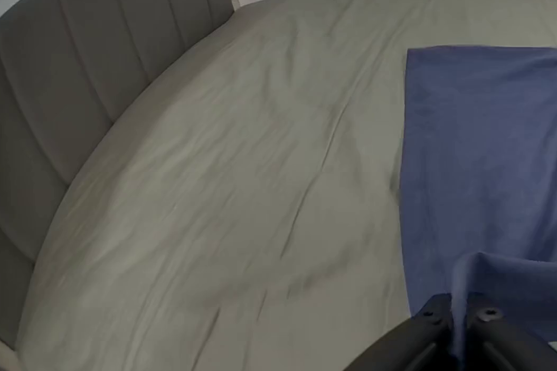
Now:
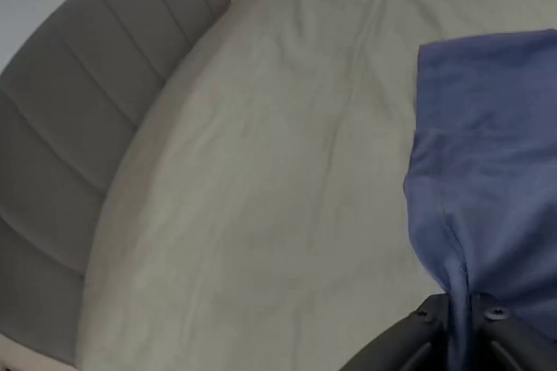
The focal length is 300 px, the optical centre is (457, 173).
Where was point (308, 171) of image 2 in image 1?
[268, 232]
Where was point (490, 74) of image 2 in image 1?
[474, 163]
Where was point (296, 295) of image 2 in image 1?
[240, 364]
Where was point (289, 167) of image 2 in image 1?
[249, 222]
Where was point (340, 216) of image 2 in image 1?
[294, 292]
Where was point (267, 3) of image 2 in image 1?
[267, 26]
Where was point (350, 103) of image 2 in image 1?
[324, 165]
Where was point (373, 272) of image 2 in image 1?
[322, 360]
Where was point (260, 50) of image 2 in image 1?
[247, 77]
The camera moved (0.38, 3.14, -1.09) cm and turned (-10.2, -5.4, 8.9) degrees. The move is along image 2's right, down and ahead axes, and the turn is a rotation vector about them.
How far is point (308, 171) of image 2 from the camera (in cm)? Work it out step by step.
Same point in image 1: (268, 232)
Lens distortion: too large to triangulate
Estimated depth ≈ 23.7 cm
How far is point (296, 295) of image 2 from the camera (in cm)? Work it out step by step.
Same point in image 1: (240, 364)
Lens distortion: too large to triangulate
Estimated depth ≈ 18.0 cm
